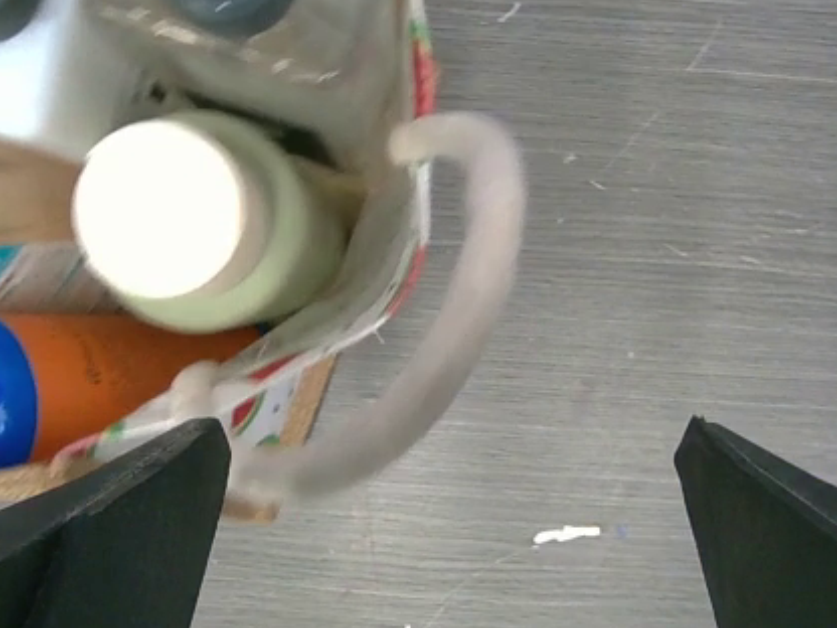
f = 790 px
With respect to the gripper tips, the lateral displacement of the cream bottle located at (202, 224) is 6.5 centimeters left.
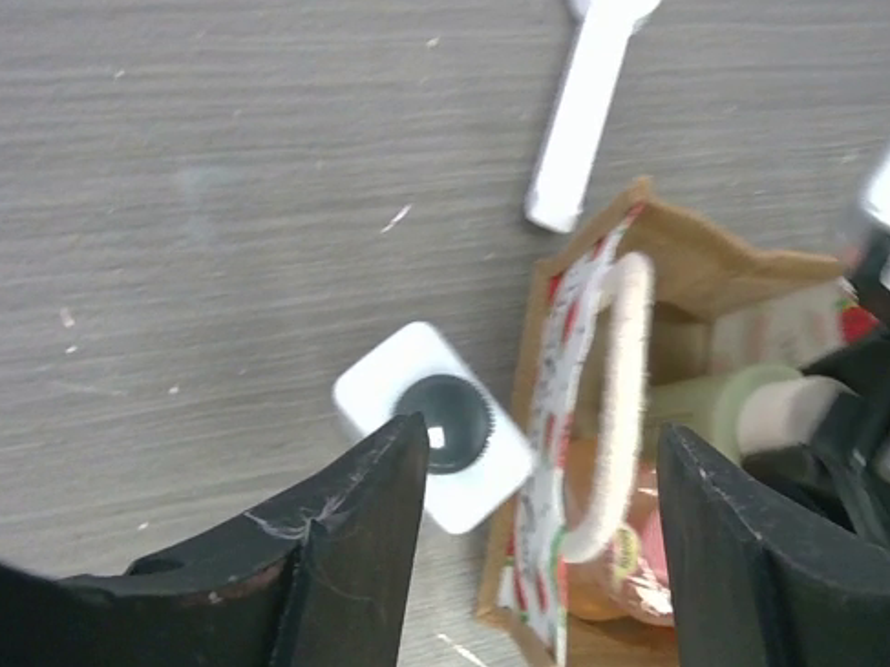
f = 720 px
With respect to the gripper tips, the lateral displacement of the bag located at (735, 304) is 11.0 centimeters right.
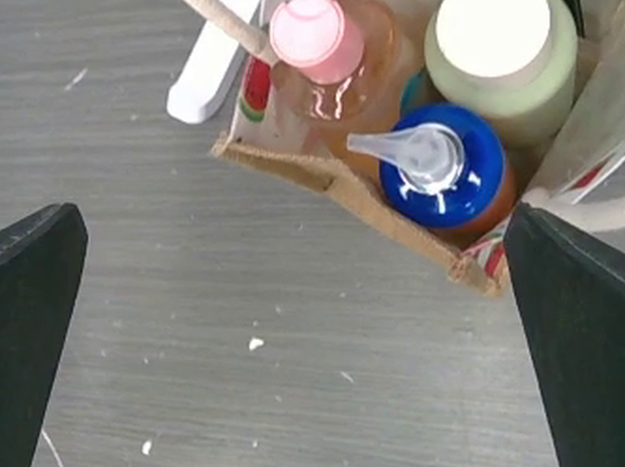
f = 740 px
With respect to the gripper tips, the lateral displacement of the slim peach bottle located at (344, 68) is 1.9 centimeters right.
